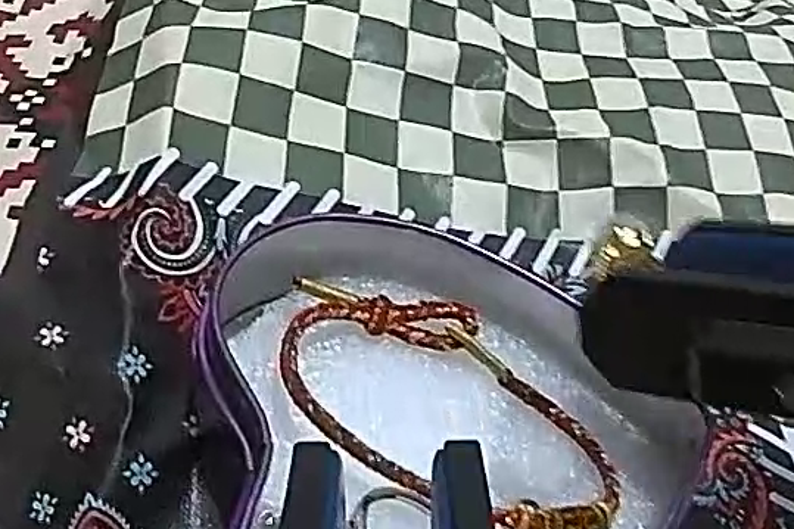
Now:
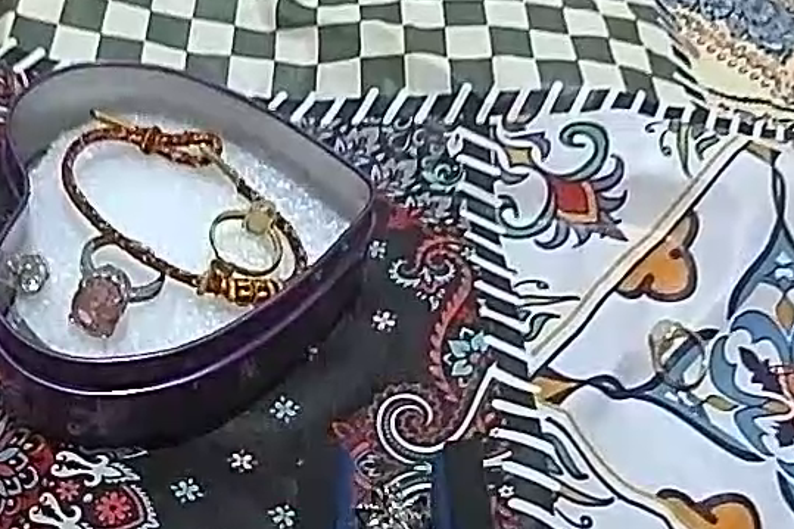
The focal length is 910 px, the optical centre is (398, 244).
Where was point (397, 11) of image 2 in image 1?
[647, 123]
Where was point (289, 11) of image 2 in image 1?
[519, 115]
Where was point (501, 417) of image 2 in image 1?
out of view
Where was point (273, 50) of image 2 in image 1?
[503, 169]
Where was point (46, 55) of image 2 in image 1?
[219, 172]
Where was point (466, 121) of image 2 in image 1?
hidden
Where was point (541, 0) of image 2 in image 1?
out of view
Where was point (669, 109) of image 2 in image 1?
out of view
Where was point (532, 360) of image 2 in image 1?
out of view
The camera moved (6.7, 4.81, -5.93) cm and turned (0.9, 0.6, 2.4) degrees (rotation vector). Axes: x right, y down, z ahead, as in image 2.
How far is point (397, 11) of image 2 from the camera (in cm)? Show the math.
Match in image 1: (647, 123)
Lens distortion: too large to triangulate
Depth ≈ 30.9 cm
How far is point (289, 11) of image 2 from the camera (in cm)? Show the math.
Match in image 1: (519, 115)
Lens distortion: small
Without the rotation = (519, 115) rotated by (-0.9, -0.6, -2.4) degrees = (504, 125)
Shift in x = 504 − 289 = 215 px
Pixels from centre = 504 − 398 = 106 px
Depth = (focal length × move right − pixels from centre × move ahead) / shift = (910 × 6.7 − 106 × (-5.93)) / 215 = (6097 − (-628.58)) / 215 = 6725.58 / 215 = 31.3 cm
